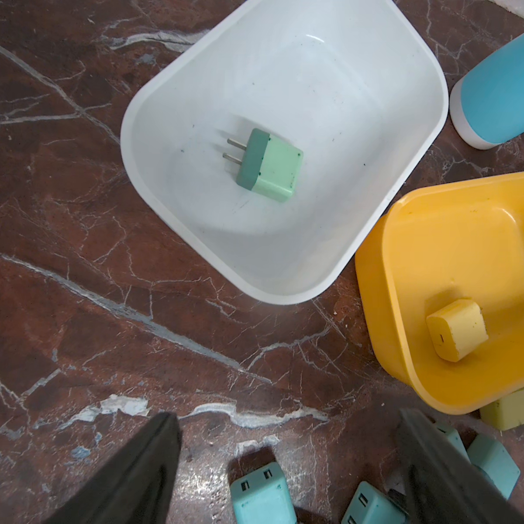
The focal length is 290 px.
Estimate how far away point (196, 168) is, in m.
0.240
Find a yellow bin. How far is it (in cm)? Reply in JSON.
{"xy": [494, 241], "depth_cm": 33.0}
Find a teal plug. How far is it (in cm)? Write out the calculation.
Position in the image: (272, 159)
Opposite edges: (251, 190), (272, 135)
Span in pixels = √((272 − 251)² + (190 − 135)²) = 59 px
Physical span ≈ 4.5 cm
Distance = focal length × physical span ÷ span in pixels = 290 × 4.5 ÷ 59 = 22.1 cm
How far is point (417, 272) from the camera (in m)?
0.294
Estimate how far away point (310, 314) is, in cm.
26.0
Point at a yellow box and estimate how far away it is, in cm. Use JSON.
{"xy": [505, 413], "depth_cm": 28.2}
